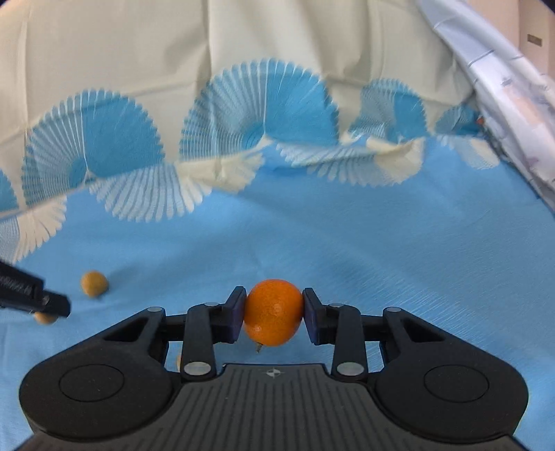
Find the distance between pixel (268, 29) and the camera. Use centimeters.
Around 30.9 cm.
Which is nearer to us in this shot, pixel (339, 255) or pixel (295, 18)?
Pixel (339, 255).
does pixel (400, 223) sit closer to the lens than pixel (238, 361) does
Nope.
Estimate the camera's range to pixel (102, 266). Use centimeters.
Around 23.4 cm.
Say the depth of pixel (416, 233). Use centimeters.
Around 26.5 cm.
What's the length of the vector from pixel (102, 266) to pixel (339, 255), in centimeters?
Around 24.1 cm.
